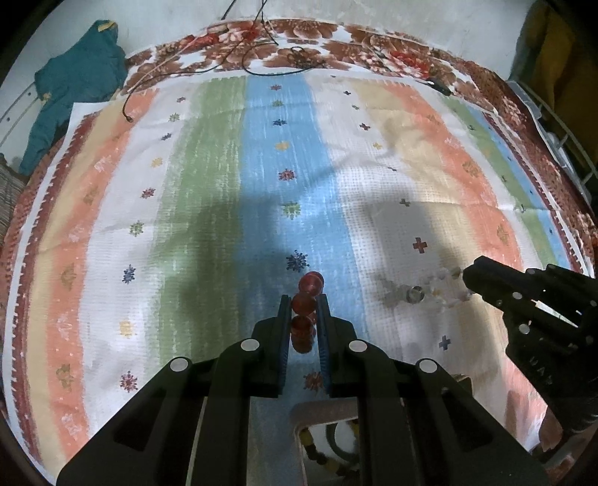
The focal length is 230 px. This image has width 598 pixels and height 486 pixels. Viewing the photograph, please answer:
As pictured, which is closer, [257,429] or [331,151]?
[257,429]

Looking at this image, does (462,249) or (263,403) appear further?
(462,249)

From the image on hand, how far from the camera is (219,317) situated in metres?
0.194

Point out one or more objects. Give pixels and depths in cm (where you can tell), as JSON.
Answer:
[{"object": "striped cloth", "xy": [262, 168], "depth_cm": 27.7}, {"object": "red bead bracelet", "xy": [305, 310]}, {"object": "teal garment", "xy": [75, 86]}, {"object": "open box", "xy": [321, 415], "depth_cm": 12.2}]

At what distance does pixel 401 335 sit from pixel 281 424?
0.141 m

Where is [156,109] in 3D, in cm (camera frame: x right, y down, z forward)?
(-29.4, -27.5, 33.1)

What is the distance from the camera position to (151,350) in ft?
0.554

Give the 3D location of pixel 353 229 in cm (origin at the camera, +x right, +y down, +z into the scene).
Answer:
(5.5, -1.9, 24.6)

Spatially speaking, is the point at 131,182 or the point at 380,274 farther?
the point at 131,182

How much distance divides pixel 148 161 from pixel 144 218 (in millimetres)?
110

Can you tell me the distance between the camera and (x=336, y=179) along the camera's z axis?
0.272 meters

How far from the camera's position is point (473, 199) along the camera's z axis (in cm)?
28.7

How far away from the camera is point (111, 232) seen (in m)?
0.216

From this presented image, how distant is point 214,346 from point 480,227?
371mm

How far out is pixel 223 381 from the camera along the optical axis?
5.6 cm

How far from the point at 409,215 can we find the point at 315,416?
0.774 feet

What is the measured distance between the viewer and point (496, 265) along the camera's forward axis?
4.62 inches

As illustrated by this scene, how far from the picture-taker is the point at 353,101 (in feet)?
1.224
